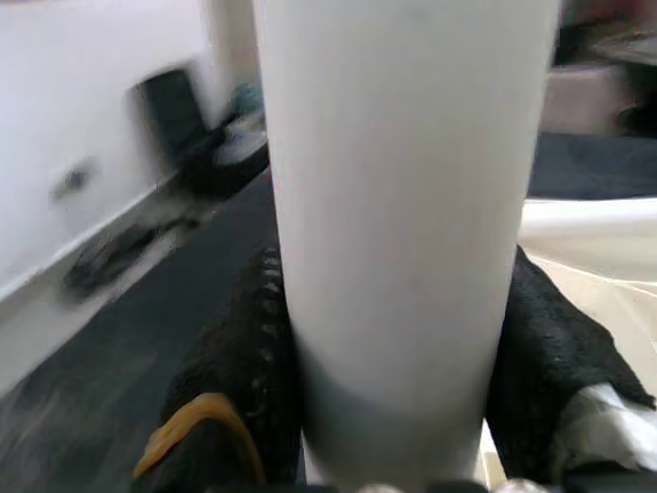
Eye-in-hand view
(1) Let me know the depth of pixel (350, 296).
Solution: Around 5.7 cm
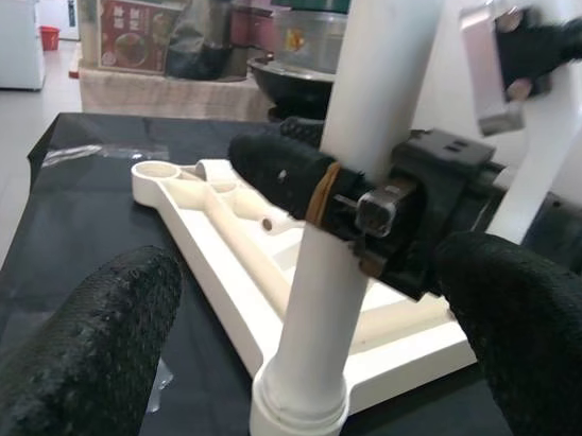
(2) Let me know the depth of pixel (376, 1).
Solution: Around 14.4 cm
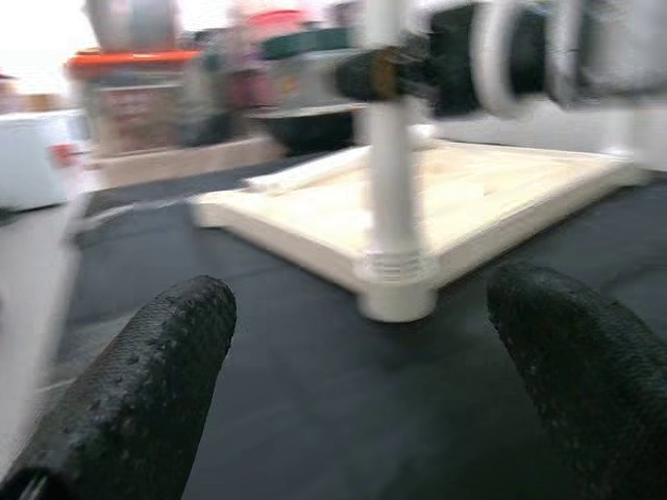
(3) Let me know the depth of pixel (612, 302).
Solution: Around 7.3 cm
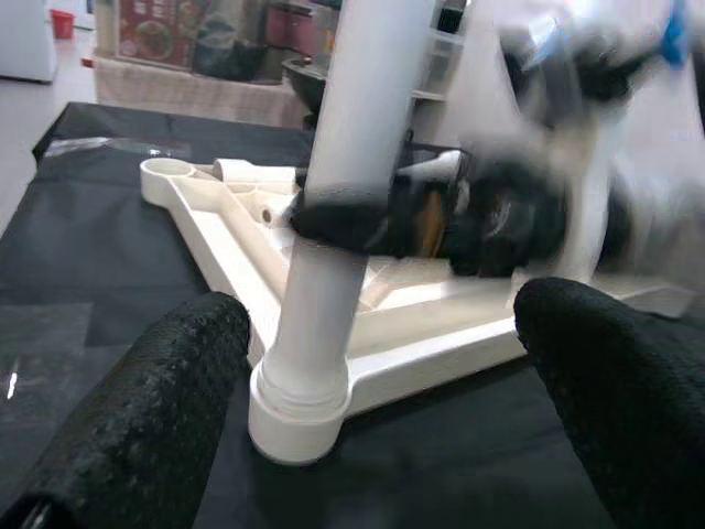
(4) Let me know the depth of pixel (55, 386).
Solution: Around 25.1 cm
